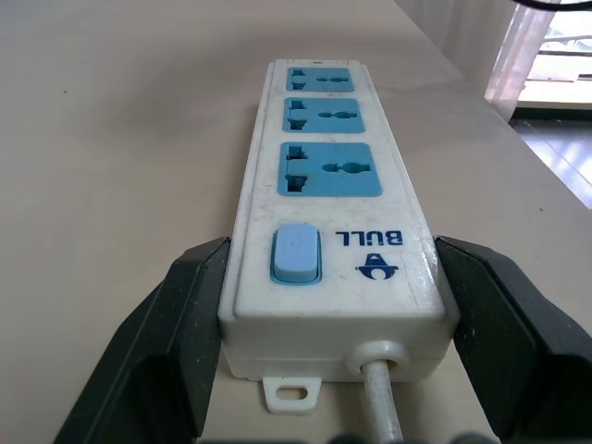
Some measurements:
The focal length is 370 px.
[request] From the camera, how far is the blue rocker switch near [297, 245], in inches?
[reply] ~3.6 in.
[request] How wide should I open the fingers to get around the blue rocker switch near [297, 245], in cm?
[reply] ~1.1 cm.
